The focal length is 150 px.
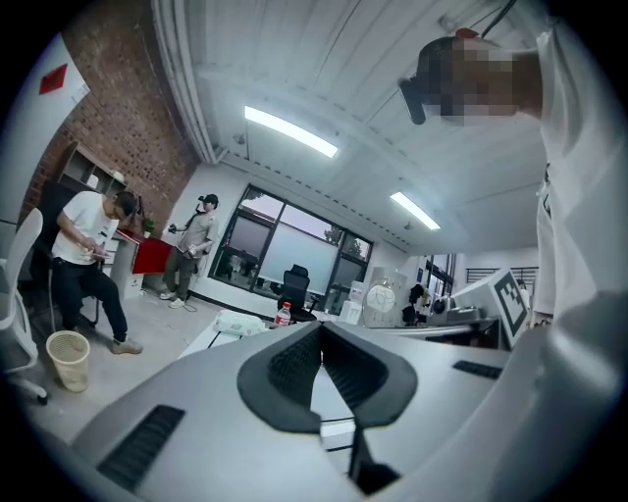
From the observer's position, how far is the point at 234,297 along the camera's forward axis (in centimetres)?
264.4

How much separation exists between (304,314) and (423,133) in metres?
2.859

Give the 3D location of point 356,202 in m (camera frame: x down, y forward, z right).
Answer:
(-1.053, 3.093, 0.861)

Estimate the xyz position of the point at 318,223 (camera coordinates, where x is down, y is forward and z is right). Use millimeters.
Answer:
(-673, 3564, 33)

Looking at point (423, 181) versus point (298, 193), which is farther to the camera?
point (298, 193)

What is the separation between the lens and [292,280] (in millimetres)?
2417

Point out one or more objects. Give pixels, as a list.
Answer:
- bin [68,358]
- seated person [84,256]

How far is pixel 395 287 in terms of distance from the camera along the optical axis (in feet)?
11.052

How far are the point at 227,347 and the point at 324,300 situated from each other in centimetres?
357.7

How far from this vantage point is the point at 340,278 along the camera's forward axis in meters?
3.661

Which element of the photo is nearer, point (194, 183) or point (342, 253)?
point (194, 183)

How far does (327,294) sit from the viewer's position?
348.9 cm

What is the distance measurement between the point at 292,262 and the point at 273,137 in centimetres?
243.1

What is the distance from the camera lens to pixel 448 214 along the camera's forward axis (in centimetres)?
200.7

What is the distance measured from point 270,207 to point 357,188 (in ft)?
6.212

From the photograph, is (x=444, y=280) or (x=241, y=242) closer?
(x=241, y=242)

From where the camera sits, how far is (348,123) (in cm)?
135.8

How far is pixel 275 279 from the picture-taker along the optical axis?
3.092 metres
